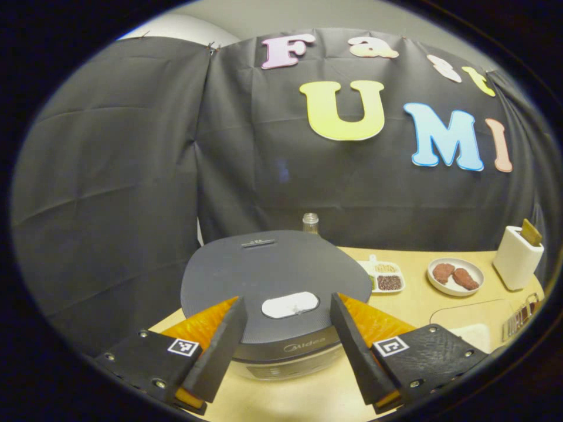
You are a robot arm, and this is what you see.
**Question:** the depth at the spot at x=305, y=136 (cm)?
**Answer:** 69.2cm

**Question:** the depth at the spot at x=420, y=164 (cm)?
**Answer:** 55.5cm

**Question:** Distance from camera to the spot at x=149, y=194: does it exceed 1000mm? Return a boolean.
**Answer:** False

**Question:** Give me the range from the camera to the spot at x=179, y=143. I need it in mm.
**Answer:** 779mm

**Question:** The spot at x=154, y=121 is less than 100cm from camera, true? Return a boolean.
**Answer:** True

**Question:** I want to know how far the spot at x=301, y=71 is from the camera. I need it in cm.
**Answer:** 65.2cm

